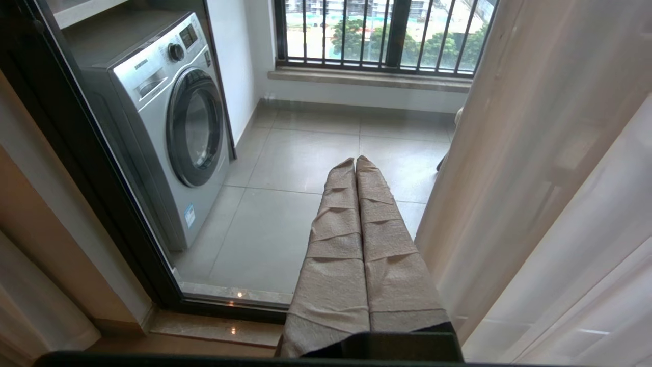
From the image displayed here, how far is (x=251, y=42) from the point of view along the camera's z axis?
74.20 inches

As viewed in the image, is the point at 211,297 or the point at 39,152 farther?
the point at 211,297

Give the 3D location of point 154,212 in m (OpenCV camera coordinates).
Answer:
(-0.639, 0.081, 1.177)

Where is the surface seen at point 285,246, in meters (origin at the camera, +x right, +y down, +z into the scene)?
(-0.196, 0.244, 1.420)

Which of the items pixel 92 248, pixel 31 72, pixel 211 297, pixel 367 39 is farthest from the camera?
pixel 367 39

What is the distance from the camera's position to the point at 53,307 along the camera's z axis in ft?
3.05

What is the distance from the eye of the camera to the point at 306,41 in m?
2.00

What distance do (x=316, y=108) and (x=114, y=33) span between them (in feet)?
4.19

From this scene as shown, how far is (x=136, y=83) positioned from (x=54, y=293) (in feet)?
2.12

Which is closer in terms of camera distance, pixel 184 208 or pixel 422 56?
pixel 184 208

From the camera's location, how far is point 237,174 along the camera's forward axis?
1708mm

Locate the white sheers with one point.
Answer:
[590,228]

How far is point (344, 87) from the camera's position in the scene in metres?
2.06

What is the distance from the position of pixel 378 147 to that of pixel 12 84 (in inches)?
61.84

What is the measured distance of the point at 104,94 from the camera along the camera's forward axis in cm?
88.6

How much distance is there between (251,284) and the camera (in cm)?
130.0

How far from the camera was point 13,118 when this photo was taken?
0.62 meters

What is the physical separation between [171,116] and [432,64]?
5.139 feet
